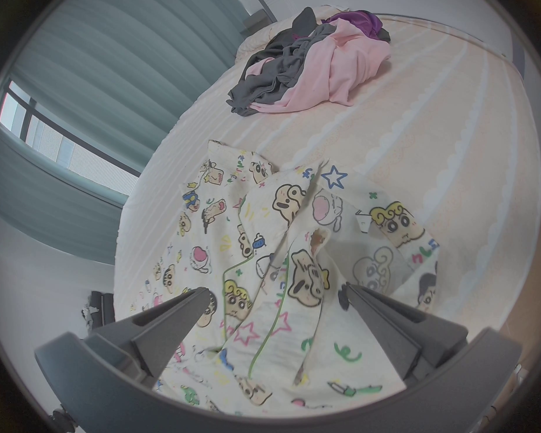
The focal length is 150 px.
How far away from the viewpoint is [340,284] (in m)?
0.118

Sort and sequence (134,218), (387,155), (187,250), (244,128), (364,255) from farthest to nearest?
(134,218)
(244,128)
(187,250)
(387,155)
(364,255)

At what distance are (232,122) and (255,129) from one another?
116mm

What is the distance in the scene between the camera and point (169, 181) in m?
0.444

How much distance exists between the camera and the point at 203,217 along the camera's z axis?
0.248m

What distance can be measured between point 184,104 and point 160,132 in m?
0.325

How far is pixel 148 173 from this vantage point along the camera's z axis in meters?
0.733

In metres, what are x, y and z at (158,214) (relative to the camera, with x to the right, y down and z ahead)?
(-0.340, -0.005, 0.399)

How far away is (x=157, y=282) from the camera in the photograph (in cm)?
28.2

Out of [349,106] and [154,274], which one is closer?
[349,106]

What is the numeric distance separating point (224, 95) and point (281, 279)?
0.675 m

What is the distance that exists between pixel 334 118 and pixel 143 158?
1.657 metres

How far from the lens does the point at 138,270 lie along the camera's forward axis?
37.7cm

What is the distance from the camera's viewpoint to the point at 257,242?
6.85 inches

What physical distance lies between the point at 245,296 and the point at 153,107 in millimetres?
1548

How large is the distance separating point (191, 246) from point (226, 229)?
3.58 inches

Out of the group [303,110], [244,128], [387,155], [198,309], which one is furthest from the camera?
[244,128]

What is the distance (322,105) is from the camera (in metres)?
0.204

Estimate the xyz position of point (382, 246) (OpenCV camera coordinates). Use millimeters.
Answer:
(92, 25, 106)

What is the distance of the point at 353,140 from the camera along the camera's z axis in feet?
0.527

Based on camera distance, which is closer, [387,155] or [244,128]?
[387,155]

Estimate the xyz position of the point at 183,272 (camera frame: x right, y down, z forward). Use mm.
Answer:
(-152, 99, 235)

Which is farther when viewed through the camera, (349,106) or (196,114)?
(196,114)
